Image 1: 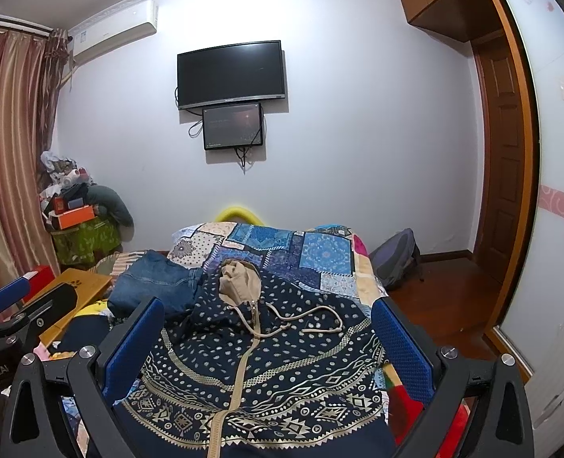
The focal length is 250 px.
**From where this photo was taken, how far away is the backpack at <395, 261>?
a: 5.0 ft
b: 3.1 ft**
a

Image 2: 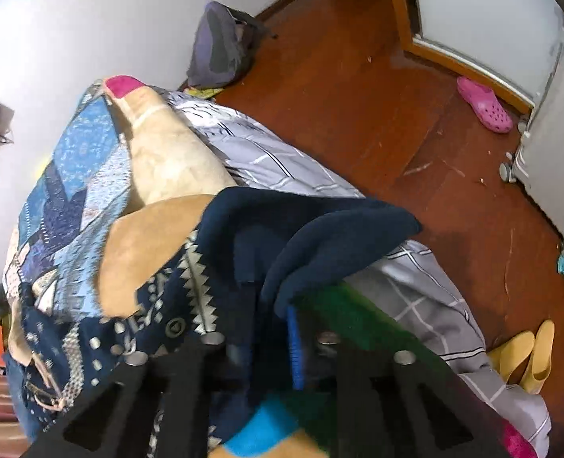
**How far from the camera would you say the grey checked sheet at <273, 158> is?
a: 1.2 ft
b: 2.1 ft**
a

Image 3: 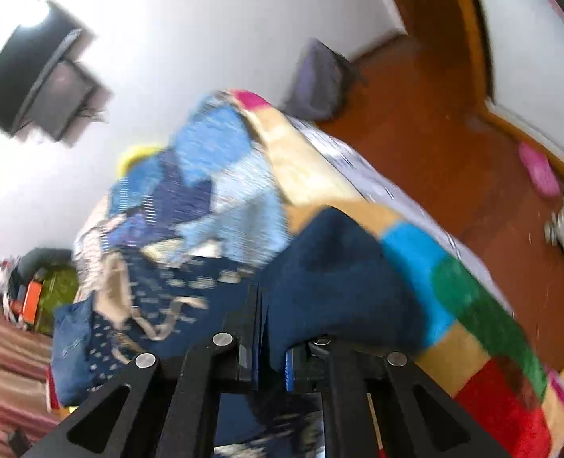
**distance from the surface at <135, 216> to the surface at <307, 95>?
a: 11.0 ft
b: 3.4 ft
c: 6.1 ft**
b

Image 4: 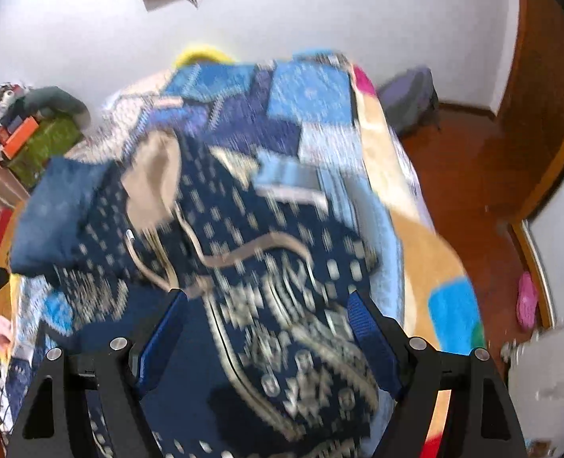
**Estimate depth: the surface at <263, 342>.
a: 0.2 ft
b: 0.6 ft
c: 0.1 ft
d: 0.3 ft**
b

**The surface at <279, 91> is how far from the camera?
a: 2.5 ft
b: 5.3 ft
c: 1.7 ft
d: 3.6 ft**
c

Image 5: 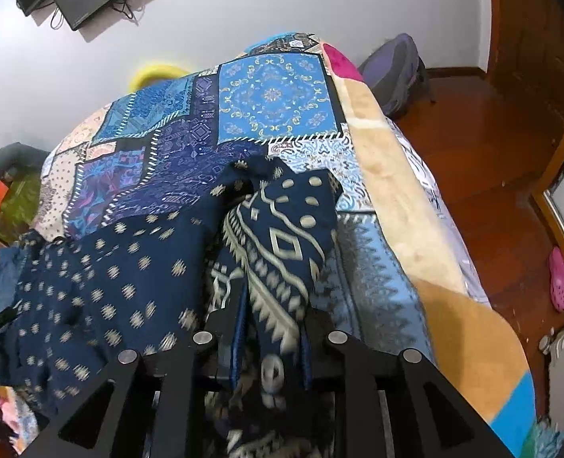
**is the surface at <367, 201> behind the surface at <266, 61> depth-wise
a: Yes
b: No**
b

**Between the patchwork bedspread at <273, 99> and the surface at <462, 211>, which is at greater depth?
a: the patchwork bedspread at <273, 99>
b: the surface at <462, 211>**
b

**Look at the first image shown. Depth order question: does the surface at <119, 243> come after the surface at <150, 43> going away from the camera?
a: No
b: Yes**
b

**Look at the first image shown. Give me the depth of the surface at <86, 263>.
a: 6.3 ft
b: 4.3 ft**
b

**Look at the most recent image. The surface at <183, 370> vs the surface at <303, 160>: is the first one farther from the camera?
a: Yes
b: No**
b

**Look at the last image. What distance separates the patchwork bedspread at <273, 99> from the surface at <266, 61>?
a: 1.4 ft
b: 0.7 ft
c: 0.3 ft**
c

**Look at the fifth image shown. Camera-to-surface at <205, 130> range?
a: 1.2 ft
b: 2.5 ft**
a

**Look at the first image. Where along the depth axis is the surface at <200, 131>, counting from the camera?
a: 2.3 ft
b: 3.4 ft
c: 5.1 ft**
c

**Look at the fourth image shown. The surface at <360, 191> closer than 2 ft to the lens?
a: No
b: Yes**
b

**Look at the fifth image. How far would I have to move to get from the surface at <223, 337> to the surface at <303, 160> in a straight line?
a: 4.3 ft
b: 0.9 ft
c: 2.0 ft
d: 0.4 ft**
b

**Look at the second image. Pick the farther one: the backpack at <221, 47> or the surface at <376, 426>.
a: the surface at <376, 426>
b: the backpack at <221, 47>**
b

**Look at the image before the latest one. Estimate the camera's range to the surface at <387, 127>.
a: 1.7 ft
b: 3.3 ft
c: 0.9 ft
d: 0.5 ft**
a

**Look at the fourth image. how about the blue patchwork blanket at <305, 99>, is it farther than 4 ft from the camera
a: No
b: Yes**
a

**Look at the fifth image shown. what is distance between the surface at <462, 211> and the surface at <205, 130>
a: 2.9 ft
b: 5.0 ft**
a

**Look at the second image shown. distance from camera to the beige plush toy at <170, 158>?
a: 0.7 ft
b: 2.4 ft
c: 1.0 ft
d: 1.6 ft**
c

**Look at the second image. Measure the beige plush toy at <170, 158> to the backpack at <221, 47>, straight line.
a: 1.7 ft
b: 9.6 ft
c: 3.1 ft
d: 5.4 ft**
c

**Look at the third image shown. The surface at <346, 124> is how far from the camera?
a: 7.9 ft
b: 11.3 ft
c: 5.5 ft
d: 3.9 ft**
d

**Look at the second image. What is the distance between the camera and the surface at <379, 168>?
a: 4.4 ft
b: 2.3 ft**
b

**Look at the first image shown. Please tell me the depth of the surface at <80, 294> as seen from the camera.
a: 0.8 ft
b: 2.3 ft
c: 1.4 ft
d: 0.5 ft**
b

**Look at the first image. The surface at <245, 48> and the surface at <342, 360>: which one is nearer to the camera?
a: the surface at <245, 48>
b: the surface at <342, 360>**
b

